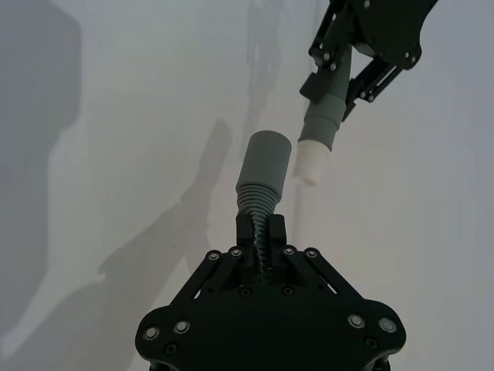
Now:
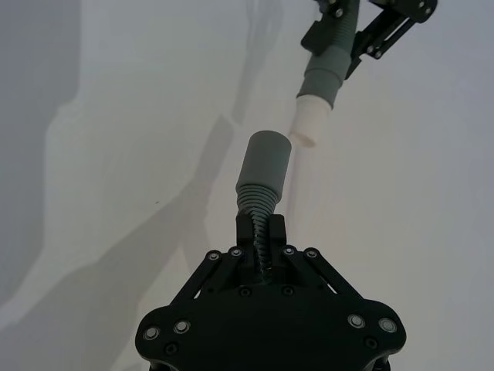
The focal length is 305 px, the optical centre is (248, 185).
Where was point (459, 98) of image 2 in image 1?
[452, 125]
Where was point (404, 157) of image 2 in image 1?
[403, 183]
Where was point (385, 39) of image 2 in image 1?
[377, 84]
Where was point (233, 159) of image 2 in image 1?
hidden
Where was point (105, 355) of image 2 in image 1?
out of view
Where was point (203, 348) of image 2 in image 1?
on the gripper
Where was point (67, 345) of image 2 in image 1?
out of view
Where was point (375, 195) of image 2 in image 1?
[377, 221]
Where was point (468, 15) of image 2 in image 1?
[454, 47]
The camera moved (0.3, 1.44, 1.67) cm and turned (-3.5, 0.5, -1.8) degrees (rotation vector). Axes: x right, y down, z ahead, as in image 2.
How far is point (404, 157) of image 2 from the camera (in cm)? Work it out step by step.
In image 1: (403, 183)
Lens distortion: small
Without the rotation = (403, 183) rotated by (3.5, -0.5, 1.8) degrees = (400, 169)
Parallax in y = 169 - 157 = 12 px
Pixels from centre = 169 - 185 = -16 px
Depth = (focal length * move down - pixels from centre * move ahead) / parallax = (305 * 1.44 - (-16) * 1.67) / 12 = (439.2 - (-26.72)) / 12 = 465.92 / 12 = 38.8 cm
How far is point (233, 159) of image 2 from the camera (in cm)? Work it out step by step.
In image 1: hidden, so can't triangulate
Estimated depth: about 20.3 cm
